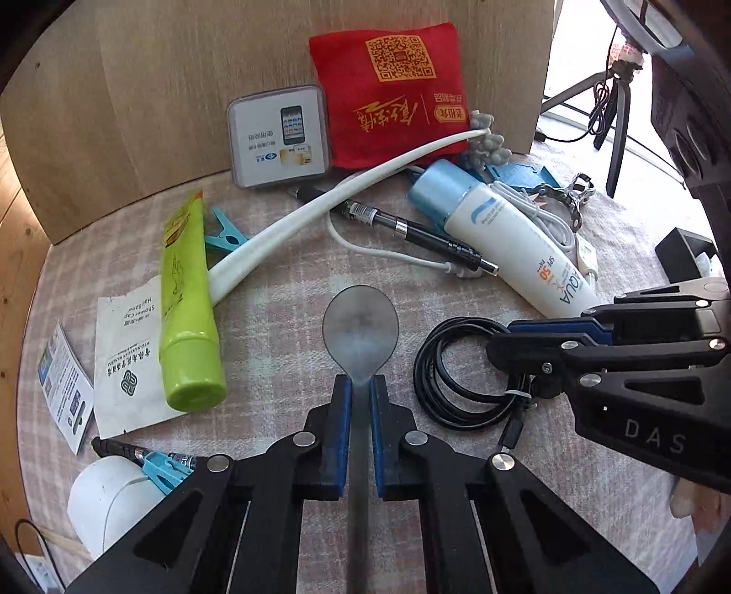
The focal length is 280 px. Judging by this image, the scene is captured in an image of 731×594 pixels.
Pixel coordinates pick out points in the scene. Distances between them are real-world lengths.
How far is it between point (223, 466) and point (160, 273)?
5.91 inches

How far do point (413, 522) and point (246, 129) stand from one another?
0.24m

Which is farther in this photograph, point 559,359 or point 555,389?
point 555,389

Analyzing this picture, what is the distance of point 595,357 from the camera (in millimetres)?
66

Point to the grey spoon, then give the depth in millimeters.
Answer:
[360,326], 136 millimeters

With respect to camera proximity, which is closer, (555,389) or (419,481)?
(419,481)

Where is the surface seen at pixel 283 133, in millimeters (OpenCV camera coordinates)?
(-51, -116, 153)

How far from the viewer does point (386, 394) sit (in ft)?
0.34

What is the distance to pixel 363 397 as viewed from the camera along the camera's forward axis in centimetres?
12.1

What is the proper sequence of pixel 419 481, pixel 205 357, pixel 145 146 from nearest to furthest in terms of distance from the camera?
pixel 419 481 < pixel 205 357 < pixel 145 146

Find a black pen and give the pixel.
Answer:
(411, 228)

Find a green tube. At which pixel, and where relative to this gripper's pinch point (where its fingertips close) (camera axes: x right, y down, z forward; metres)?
(187, 310), offset (-0.074, -0.034, -0.027)

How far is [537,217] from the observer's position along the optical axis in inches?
6.15

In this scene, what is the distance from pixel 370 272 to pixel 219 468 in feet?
0.40

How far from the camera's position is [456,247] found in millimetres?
140

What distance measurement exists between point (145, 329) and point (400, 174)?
201 mm

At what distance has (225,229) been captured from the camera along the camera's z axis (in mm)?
153

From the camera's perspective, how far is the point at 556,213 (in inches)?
7.35

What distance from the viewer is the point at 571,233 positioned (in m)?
0.15

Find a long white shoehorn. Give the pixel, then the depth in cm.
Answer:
[323, 204], 14.2 cm

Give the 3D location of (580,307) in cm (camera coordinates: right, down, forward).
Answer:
(13.0, -0.1, 12.8)

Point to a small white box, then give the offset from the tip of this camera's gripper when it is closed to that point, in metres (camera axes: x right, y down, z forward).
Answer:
(278, 137), offset (-0.054, -0.148, 0.024)

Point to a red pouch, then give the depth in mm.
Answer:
[393,96], 132 mm
